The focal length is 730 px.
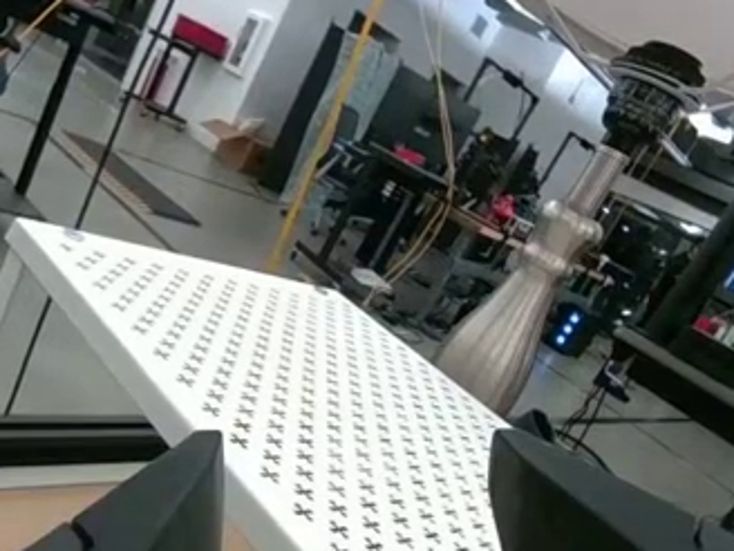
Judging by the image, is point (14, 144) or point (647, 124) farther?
point (14, 144)

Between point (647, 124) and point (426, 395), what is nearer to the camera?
point (426, 395)

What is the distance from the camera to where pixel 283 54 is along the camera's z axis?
5487 millimetres

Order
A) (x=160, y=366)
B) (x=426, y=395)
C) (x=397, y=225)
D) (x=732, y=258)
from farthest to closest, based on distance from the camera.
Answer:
(x=397, y=225), (x=732, y=258), (x=426, y=395), (x=160, y=366)

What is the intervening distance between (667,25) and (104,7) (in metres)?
2.65

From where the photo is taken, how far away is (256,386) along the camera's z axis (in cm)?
25.6

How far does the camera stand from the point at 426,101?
180.54 inches

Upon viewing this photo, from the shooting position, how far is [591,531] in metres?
0.08

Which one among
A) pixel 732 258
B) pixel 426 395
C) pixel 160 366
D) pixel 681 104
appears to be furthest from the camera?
pixel 732 258

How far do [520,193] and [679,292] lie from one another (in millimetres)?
4215

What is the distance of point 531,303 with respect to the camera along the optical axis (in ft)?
1.48

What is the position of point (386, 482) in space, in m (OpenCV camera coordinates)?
(0.006, 0.069, 0.239)

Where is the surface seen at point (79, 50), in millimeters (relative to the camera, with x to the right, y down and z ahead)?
(-1150, -894, 2837)

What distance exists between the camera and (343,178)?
14.713ft

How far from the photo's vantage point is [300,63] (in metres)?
5.53

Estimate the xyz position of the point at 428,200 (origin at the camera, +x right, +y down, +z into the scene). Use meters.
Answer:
(0.378, -0.477, 4.827)

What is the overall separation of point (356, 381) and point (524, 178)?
5154 mm

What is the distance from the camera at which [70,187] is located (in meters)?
3.64

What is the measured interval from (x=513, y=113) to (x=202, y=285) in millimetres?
5098

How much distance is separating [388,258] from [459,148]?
860mm

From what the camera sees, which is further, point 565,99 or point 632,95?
point 565,99

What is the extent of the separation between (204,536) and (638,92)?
39.9 cm

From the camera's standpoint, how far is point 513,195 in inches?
208.28
